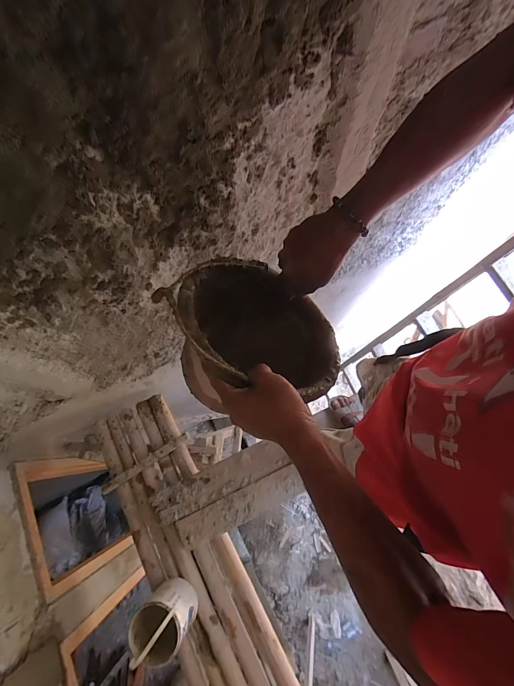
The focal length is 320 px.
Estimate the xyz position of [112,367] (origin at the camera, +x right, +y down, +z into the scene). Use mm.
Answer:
(-536, 91, 1188)

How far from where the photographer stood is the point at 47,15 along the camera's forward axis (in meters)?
0.333

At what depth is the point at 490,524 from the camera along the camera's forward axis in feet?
0.679

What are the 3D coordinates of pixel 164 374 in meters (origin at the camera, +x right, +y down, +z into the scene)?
(-0.412, 0.142, 1.432)

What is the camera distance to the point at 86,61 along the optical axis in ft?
1.252

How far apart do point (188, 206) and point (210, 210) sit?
5.6 cm

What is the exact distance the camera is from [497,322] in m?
0.278

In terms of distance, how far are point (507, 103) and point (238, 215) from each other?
52.2 centimetres

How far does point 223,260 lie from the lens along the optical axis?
48.3 cm

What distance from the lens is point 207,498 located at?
1289mm

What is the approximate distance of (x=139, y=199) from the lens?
592 mm

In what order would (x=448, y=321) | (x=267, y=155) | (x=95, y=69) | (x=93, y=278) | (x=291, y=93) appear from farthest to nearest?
1. (x=448, y=321)
2. (x=93, y=278)
3. (x=267, y=155)
4. (x=291, y=93)
5. (x=95, y=69)

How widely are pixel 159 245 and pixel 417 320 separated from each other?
1.218m

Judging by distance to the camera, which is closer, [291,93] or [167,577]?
[291,93]

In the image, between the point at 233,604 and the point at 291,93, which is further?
the point at 233,604

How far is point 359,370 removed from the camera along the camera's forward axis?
31.86 inches

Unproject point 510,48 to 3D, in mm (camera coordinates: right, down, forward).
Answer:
(246, -286, 311)

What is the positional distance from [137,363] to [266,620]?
1125 millimetres

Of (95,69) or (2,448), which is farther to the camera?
(2,448)

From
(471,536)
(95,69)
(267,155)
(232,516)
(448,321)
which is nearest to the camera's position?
(471,536)

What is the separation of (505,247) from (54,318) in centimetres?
134.4

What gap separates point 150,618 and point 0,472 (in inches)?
30.46

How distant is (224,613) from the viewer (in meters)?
1.269
